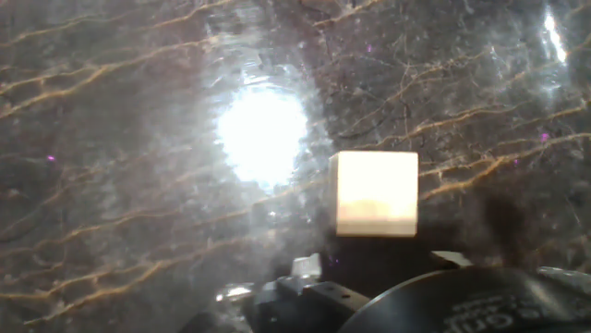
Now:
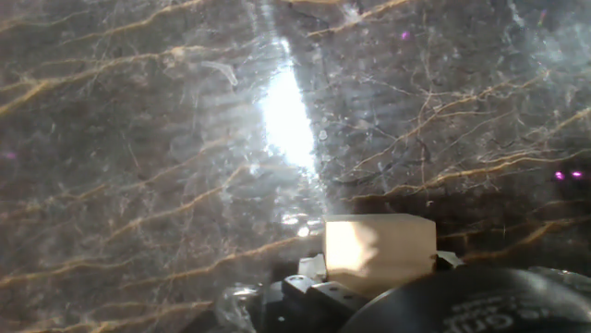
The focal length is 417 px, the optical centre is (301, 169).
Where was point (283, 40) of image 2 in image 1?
[296, 28]
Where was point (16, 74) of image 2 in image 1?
[80, 61]
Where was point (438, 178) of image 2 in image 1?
[417, 130]
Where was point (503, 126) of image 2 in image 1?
[463, 87]
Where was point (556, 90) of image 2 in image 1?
[499, 59]
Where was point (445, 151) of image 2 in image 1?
[421, 108]
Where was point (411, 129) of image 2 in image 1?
[395, 93]
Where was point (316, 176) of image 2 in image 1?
[325, 132]
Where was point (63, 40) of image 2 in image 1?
[117, 33]
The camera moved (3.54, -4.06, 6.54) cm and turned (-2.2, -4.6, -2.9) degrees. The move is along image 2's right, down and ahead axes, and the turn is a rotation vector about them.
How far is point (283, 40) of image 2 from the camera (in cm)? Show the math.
Same point in image 1: (296, 28)
Lens distortion: small
Corrected for the turn = (296, 28) rotated by (2.2, 4.6, 2.9) degrees = (337, 10)
Parallax in x = 337 - 283 = 54 px
Pixels from centre = 337 - 301 = 36 px
Depth = (focal length × move right - pixels from centre × move ahead) / parallax = (417 × 3.54 - 36 × 6.54) / 54 = (1476.18 - 235.44) / 54 = 1240.74 / 54 = 23.0 cm
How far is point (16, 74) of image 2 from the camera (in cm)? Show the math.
Same point in image 1: (80, 61)
Lens distortion: small
Corrected for the turn = (80, 61) rotated by (2.2, 4.6, 2.9) degrees = (125, 38)
Parallax in x = 125 - 16 = 109 px
Pixels from centre = 125 - 301 = -176 px
Depth = (focal length × move right - pixels from centre × move ahead) / parallax = (417 × 3.54 - (-176) × 6.54) / 109 = (1476.18 - (-1151.04)) / 109 = 2627.22 / 109 = 24.1 cm
